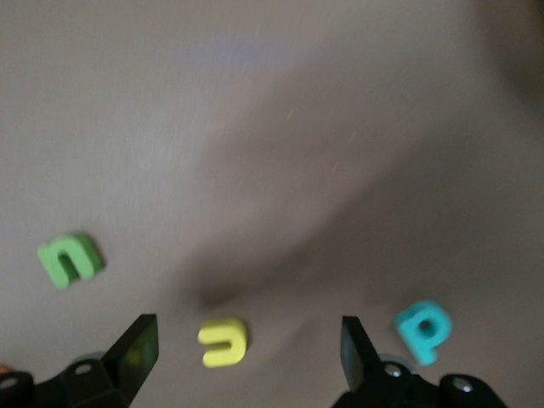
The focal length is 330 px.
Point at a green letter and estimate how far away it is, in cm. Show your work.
Pixel: (70, 259)
Edges: (60, 237), (80, 278)
Size in the image = sqrt((80 - 60)**2 + (278 - 237)**2) = 46 px
Real size ~ 2.5 cm
Depth = focal length * real size / size in the image = 330 * 2.5 / 46 = 17.9 cm
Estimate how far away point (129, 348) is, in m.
0.121
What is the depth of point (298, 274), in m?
0.177
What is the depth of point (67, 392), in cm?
9.7
